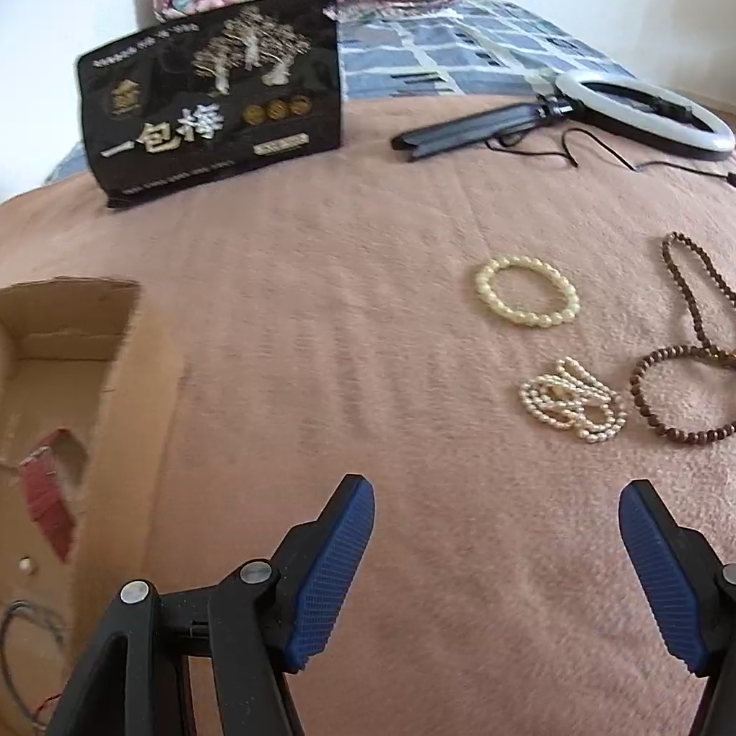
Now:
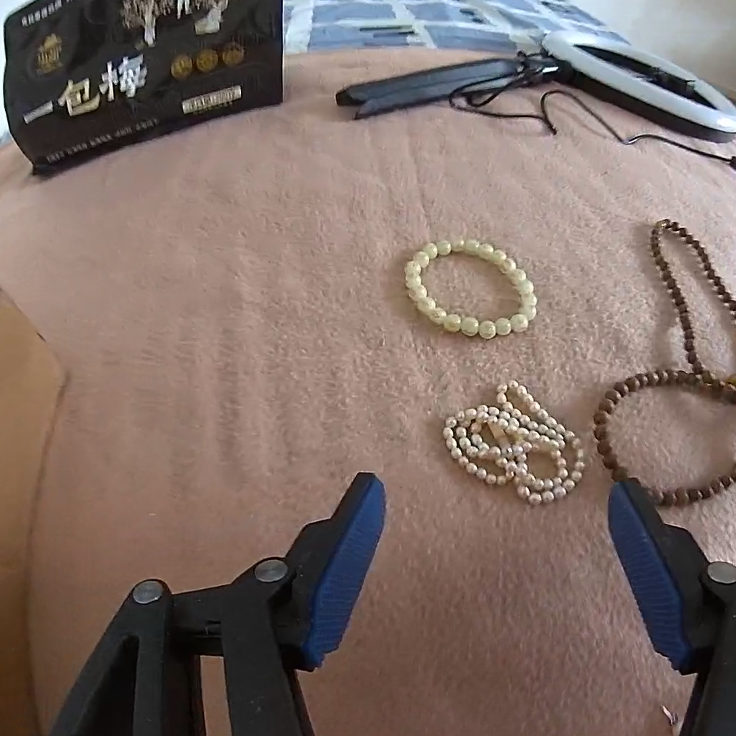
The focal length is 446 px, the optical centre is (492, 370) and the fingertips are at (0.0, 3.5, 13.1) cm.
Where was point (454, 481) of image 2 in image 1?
[531, 428]
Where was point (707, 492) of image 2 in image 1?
[722, 434]
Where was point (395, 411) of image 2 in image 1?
[482, 381]
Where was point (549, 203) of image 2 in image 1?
[579, 225]
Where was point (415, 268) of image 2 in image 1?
[484, 278]
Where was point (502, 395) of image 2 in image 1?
[561, 366]
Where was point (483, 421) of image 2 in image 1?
[549, 385]
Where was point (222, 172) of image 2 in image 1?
[305, 206]
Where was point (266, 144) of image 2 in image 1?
[338, 183]
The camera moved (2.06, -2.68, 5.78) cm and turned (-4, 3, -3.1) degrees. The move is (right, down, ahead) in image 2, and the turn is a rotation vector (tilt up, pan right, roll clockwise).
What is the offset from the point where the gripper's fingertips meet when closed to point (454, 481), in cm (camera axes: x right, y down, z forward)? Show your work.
Same point in image 1: (531, 428)
Lens distortion: small
Corrected for the turn = (531, 428) rotated by (4, -3, 3.1) degrees = (505, 398)
Disparity in y = 398 − 481 = -83 px
Pixels from centre = 398 − 370 = 28 px
Depth = (focal length × move down − pixels from centre × move ahead) / disparity = (446 × (-2.68) − 28 × 5.78) / (-83) = (-1195.28 − 161.84) / (-83) = -1357.12 / (-83) = 16.4 cm
Right of the camera = (x − centre x) × depth / focal length = (454 − 492) × 16.4 / 446 = -1.4 cm
Down from the camera = (y − centre y) × depth / focal length = (481 − 370) × 16.4 / 446 = 4.1 cm
Offset = (right, down, depth) − fingertips = (-1.4, 4.1, 16.4) − (0.0, 3.5, 13.1) = (-1.4, 0.6, 3.3) cm
Is that point where the fingertips would close? no
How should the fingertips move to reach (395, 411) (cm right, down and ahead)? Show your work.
Same point in image 1: (482, 381)
Lens distortion: small
Corrected for the turn = (482, 381) rotated by (4, -3, 3.1) degrees = (459, 349)
Disparity in x = 459 − 395 = 64 px
Pixels from centre = 459 − 492 = -33 px
Depth = (focal length × move right − pixels from centre × move ahead) / disparity = (446 × 2.06 − (-33) × 5.78) / 64 = (918.76 − (-190.74)) / 64 = 1109.5 / 64 = 17.3 cm
Right of the camera = (x − centre x) × depth / focal length = (395 − 492) × 17.3 / 446 = -3.8 cm
Down from the camera = (y − centre y) × depth / focal length = (411 − 370) × 17.3 / 446 = 1.6 cm
Offset = (right, down, depth) − fingertips = (-3.8, 1.6, 17.3) − (0.0, 3.5, 13.1) = (-3.8, -1.9, 4.2) cm
Is that point where the fingertips would close? no
